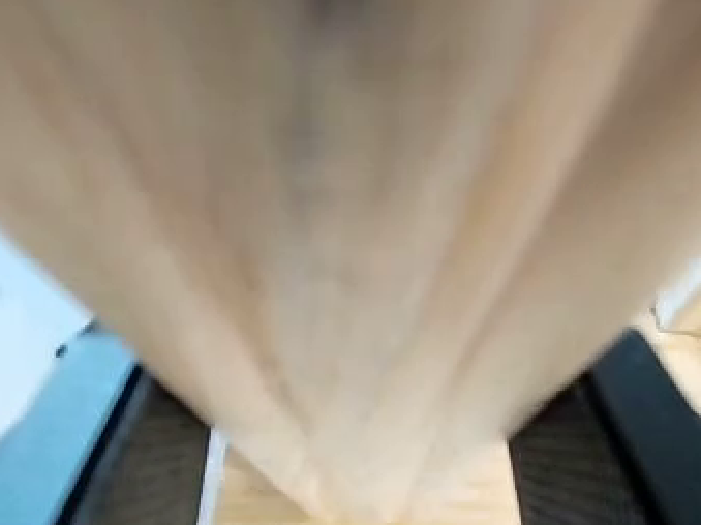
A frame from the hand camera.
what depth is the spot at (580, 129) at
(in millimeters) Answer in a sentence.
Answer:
It's about 48 millimeters away.
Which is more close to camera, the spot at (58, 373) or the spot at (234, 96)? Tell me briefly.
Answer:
Looks like the spot at (234, 96).
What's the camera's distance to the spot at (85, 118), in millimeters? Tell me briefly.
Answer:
Roughly 48 millimeters.
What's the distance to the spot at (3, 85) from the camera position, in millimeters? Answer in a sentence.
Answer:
It's about 46 millimeters away.
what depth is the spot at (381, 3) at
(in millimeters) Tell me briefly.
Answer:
Depth: 41 millimeters.
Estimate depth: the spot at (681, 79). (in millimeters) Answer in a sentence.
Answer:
It's 46 millimeters away.
